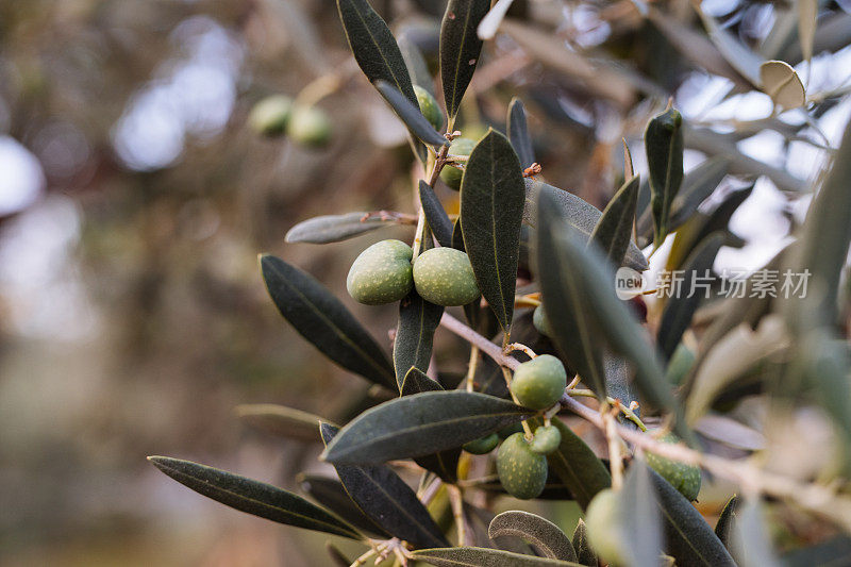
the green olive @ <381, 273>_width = 0.015 m
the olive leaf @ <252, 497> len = 0.057 m
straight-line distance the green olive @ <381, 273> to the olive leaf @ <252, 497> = 0.064 m
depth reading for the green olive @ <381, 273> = 0.187 m
